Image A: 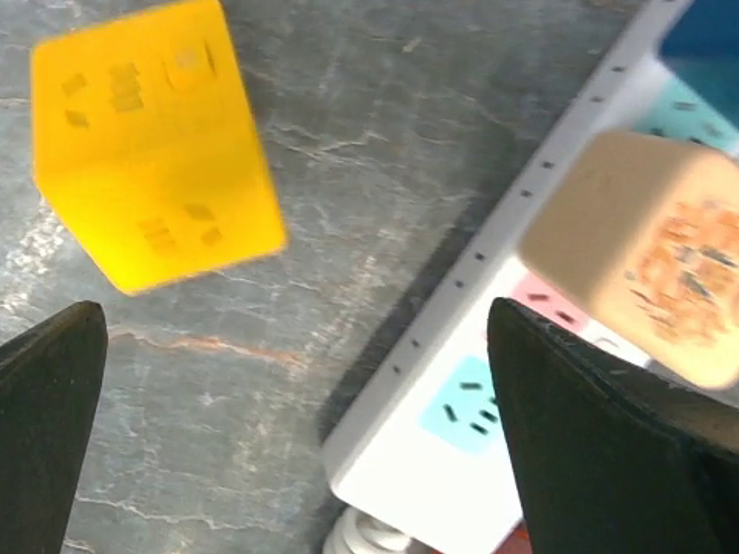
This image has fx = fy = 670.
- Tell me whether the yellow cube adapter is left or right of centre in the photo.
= left
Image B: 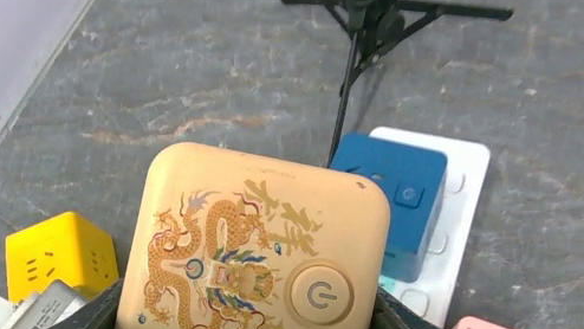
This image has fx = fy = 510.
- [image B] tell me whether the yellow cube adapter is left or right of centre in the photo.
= left
